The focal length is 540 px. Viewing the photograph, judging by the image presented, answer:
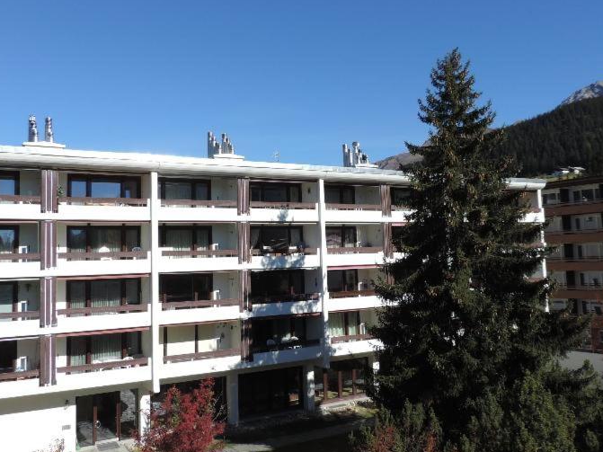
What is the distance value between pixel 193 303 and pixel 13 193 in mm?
9797

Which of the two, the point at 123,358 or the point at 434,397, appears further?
the point at 123,358

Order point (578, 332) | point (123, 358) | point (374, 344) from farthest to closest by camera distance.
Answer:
point (374, 344) → point (123, 358) → point (578, 332)

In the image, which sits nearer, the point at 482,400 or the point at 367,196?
the point at 482,400

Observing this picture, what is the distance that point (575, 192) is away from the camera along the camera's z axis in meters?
49.0

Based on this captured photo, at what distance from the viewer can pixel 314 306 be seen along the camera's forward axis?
30547mm

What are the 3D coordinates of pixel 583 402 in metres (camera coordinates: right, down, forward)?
(10.01, 6.23, 19.67)

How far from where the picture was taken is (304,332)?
3173 centimetres

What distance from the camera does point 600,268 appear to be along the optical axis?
1844 inches

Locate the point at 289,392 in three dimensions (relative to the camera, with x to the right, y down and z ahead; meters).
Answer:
(-0.69, 9.57, 31.43)

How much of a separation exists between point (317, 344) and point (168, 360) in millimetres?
8524

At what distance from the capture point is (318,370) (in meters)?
32.6

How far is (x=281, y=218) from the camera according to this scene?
29727mm

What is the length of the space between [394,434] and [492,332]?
6113 millimetres

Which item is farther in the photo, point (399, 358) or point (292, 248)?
point (292, 248)

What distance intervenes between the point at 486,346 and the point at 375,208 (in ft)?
44.8

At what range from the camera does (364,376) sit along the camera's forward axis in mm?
23497

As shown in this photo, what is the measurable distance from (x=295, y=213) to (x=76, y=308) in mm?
12362

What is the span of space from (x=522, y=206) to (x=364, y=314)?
46.3 ft

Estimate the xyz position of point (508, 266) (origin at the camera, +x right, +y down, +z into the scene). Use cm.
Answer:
(827, 160, 2186)

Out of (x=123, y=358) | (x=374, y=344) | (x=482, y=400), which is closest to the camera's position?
(x=482, y=400)

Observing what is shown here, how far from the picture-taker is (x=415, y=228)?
74.5 ft

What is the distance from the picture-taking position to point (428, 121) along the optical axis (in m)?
22.4
